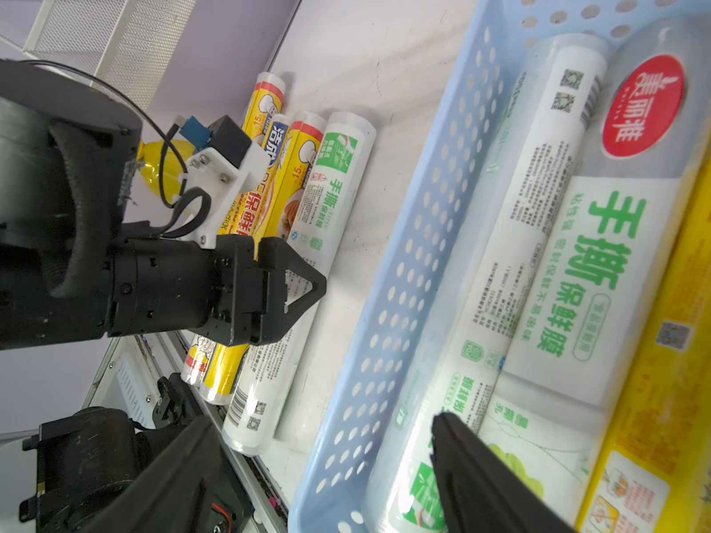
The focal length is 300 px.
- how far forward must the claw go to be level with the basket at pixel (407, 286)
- 10.4 cm
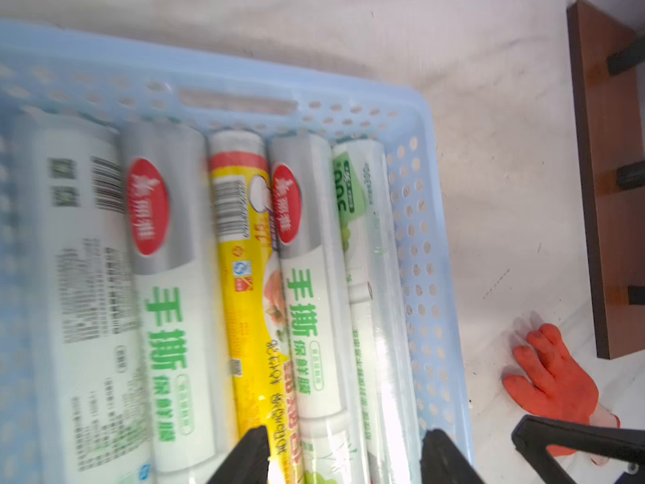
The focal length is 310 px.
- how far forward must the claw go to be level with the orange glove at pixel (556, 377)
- 21.0 cm
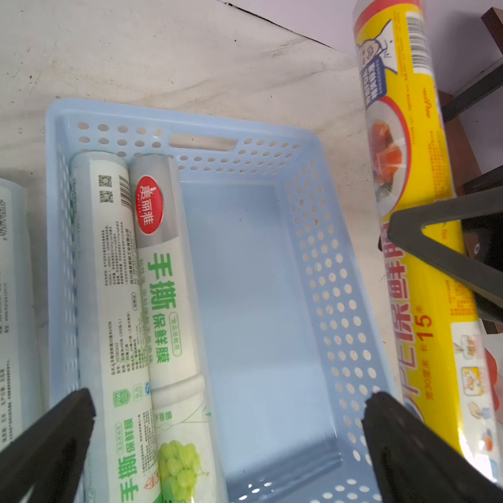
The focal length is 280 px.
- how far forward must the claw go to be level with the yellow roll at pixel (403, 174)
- 10.5 cm
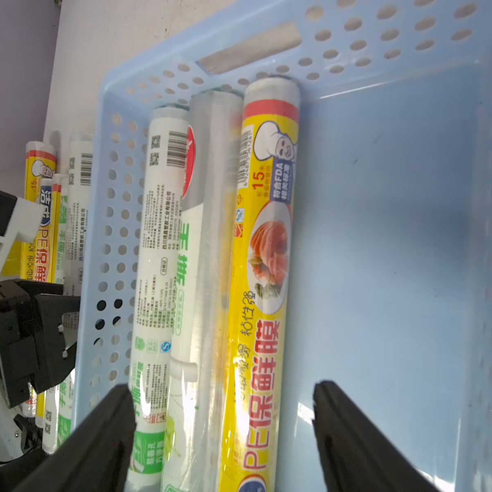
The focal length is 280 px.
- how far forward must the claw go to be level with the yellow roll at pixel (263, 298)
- 8.1 cm
